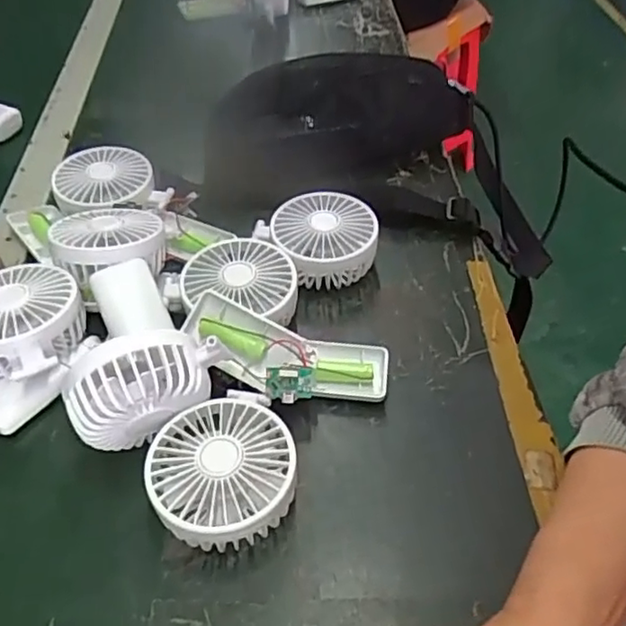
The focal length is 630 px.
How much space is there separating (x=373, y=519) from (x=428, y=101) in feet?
1.375

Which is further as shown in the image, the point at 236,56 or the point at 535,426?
the point at 236,56

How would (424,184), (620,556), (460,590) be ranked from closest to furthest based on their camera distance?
(620,556) → (460,590) → (424,184)

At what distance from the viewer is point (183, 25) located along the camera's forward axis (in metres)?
0.821

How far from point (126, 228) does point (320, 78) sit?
27.4 cm

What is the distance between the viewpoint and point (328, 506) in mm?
393

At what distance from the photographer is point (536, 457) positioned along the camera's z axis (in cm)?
41.4

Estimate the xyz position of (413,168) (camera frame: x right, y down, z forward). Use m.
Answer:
(0.100, -0.144, 0.629)

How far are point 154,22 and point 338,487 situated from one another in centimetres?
68.3

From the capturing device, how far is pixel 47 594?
1.163 feet

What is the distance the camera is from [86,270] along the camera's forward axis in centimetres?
46.5

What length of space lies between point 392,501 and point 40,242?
362 millimetres

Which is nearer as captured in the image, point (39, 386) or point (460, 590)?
point (460, 590)

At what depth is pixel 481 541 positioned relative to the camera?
374mm

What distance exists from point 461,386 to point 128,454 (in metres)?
0.234

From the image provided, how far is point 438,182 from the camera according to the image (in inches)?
24.48

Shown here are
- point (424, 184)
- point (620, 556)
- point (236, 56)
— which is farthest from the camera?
point (236, 56)

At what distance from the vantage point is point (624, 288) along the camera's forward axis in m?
1.593

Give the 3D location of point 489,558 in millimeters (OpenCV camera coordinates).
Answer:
(103, 143, 367)

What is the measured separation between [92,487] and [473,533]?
0.766ft

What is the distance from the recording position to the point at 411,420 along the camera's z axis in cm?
43.5

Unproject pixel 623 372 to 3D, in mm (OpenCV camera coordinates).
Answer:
(169, 33, 344)
